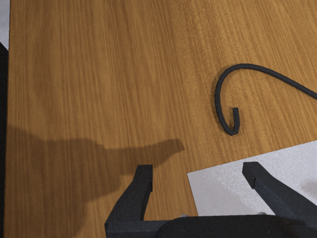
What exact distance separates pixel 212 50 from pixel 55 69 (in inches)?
6.62

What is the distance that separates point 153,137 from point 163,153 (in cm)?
1.7

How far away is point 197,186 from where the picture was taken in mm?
196

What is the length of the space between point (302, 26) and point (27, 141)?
339 mm

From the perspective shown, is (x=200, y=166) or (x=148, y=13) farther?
(x=148, y=13)

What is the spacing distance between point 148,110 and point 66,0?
0.157 m

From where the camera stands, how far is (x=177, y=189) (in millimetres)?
193

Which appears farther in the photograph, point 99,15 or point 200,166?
point 99,15

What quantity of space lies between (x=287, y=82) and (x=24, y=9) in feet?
0.976

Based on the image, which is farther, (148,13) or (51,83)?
(148,13)

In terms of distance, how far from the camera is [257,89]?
23.5 cm

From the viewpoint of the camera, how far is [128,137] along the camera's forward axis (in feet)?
0.664

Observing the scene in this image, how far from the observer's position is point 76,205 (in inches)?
7.07

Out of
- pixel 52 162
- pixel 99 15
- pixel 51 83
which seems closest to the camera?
pixel 52 162

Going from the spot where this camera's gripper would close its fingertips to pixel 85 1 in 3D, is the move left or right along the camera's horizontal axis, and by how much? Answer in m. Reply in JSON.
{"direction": "left", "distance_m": 0.111}

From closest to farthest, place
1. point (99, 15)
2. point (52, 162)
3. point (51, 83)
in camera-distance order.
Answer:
point (52, 162) → point (51, 83) → point (99, 15)

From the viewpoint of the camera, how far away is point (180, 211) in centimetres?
18.8

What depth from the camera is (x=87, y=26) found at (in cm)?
23.3

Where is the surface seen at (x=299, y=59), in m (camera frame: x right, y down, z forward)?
(0.168, -0.071, 0.256)

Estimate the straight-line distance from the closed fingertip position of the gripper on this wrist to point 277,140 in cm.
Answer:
11.5

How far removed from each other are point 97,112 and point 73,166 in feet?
0.174

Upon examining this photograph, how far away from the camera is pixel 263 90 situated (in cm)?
23.6

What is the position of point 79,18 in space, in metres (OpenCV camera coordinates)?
(-0.086, -0.110, 0.235)

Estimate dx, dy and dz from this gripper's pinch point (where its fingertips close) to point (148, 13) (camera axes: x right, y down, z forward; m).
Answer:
(-0.040, -0.157, 0.094)

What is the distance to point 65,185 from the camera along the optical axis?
18.3 cm

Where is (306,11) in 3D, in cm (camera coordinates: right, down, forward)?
(19.4, -13.9, 28.1)
